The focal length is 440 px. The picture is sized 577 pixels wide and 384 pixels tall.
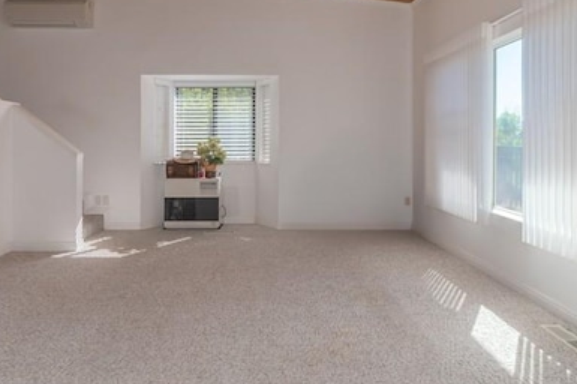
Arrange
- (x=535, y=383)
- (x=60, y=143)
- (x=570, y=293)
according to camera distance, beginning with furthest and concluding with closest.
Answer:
(x=60, y=143)
(x=570, y=293)
(x=535, y=383)

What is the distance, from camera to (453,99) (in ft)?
13.9

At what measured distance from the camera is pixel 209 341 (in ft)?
8.30

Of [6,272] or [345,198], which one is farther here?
[345,198]

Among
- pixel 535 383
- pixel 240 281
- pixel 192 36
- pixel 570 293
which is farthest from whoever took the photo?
pixel 192 36

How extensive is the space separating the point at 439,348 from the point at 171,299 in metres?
1.77

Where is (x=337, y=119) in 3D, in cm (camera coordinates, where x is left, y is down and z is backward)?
(-61, -93, -545)

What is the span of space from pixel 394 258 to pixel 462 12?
94.8 inches

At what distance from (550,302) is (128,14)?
17.2 ft

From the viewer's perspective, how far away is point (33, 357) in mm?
2324

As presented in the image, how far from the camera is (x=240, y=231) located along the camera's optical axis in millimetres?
5503

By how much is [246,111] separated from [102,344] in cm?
406

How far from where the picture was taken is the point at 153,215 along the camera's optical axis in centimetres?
575

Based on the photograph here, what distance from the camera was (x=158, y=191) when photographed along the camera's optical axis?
583cm

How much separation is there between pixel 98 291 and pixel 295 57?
11.5 ft

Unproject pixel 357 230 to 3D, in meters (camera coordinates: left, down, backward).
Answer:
(-0.85, 0.45, -5.58)

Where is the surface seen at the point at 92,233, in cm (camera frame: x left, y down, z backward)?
(231, 46, -517)

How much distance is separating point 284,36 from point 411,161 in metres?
2.23

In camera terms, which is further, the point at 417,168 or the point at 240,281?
the point at 417,168

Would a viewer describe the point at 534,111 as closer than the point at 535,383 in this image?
No

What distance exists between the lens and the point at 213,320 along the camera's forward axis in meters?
2.82

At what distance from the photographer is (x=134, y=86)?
17.5ft

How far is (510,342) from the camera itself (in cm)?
257
